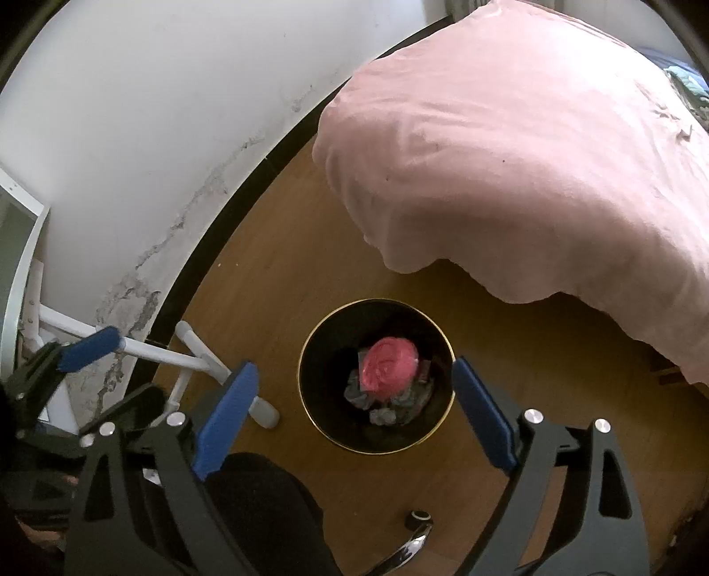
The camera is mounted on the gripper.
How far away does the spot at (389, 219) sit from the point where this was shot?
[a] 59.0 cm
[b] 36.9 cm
b
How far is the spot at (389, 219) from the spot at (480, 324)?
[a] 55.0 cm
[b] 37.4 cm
b
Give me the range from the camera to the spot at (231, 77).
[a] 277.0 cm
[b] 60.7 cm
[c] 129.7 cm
b
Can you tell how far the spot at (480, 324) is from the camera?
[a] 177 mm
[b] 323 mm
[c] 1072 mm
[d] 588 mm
d
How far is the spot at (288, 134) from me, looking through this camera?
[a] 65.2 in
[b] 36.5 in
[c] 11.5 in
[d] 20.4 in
b
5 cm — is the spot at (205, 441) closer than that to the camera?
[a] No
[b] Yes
a
